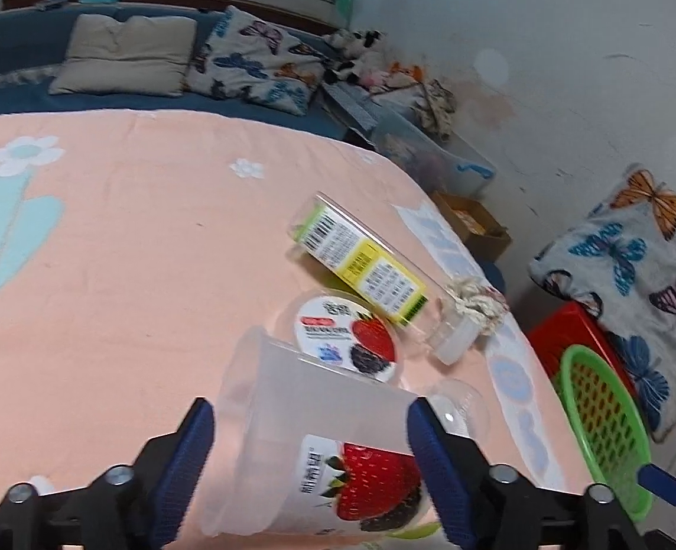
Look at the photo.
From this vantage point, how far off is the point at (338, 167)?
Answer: 47.7 cm.
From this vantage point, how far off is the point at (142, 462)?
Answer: 7.0 cm.
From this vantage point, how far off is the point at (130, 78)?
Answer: 117.8 cm.
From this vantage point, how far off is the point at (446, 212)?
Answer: 111.2 cm.
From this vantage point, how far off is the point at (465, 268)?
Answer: 42.9 cm.
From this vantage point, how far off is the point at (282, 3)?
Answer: 192.7 cm.
